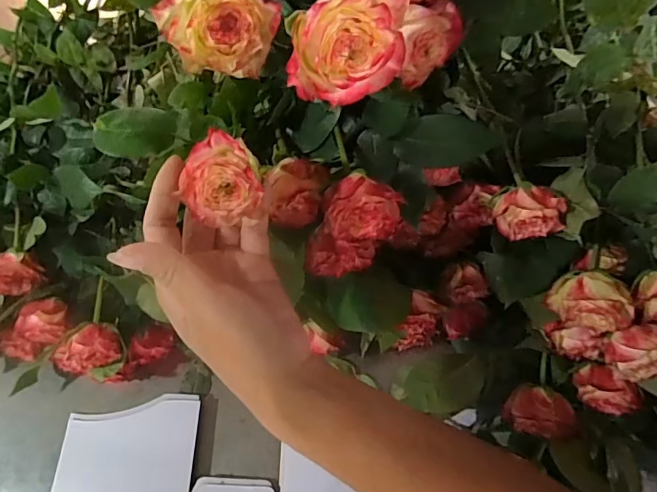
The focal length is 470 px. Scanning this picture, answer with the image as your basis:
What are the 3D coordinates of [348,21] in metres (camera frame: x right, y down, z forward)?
(0.008, -0.092, 0.196)

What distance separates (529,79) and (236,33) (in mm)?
382

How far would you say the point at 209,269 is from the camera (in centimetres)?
25.7

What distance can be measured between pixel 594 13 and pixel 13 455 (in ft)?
1.910

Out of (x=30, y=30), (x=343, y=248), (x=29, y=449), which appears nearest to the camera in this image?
(x=343, y=248)

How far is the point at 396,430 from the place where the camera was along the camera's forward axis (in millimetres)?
251

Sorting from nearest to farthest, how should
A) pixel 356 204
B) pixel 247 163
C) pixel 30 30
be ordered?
pixel 247 163 < pixel 356 204 < pixel 30 30

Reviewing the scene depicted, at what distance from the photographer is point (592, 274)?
0.334m

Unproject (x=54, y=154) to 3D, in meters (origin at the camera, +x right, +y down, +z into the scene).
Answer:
(-0.269, -0.090, 0.448)

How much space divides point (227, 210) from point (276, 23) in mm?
98

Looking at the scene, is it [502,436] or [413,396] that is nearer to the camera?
[413,396]

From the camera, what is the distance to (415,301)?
15.54 inches

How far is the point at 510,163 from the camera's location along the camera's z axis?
0.368 metres

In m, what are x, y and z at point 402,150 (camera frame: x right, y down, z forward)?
(0.050, -0.065, 0.329)

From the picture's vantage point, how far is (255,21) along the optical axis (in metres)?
0.232

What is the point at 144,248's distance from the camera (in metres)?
0.212

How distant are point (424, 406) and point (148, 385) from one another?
0.245 m

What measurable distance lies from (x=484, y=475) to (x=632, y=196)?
0.725ft

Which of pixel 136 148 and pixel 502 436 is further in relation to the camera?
pixel 502 436

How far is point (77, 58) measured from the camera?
1.627 ft

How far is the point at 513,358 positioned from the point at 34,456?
415 mm

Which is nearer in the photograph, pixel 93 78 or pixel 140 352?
pixel 140 352

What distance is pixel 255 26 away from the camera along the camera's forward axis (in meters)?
0.234
